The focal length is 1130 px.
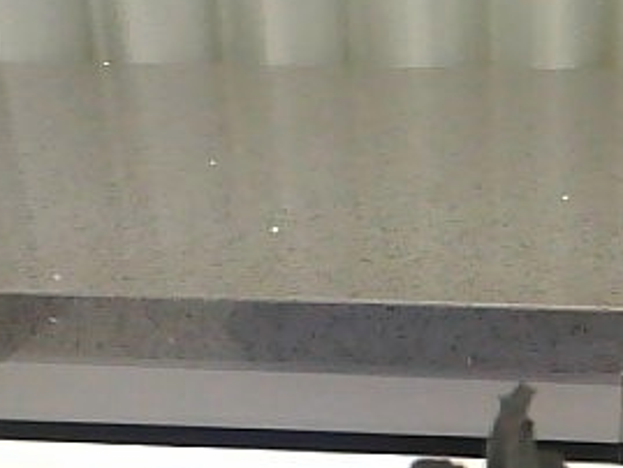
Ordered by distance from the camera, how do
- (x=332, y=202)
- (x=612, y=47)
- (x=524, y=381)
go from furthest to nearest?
1. (x=612, y=47)
2. (x=332, y=202)
3. (x=524, y=381)

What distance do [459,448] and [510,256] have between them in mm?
118

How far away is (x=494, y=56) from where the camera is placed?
46.09 inches

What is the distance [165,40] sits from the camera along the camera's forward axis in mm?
1220

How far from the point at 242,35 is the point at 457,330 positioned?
67.2 cm

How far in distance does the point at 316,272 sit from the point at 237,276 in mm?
45

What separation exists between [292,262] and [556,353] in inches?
6.75

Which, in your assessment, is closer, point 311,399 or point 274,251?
point 311,399

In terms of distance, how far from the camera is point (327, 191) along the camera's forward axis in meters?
0.811

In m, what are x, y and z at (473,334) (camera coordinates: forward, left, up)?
(0.611, -0.087, -0.055)

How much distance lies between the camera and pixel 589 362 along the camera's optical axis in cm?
60.0

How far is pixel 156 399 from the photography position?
677 mm

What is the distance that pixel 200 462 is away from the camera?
0.657 metres

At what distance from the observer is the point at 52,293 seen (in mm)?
664

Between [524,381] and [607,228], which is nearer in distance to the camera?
[524,381]

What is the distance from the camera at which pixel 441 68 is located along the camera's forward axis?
3.800 ft

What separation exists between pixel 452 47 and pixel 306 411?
23.57 inches

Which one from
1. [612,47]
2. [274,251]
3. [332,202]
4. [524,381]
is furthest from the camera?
[612,47]

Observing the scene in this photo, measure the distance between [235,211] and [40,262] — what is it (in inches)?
5.19

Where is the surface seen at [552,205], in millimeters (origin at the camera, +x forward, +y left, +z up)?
(755, -162, 20)

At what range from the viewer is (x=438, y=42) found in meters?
1.152

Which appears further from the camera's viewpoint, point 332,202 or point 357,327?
point 332,202

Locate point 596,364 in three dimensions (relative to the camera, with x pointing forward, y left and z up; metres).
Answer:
(0.599, -0.153, -0.071)
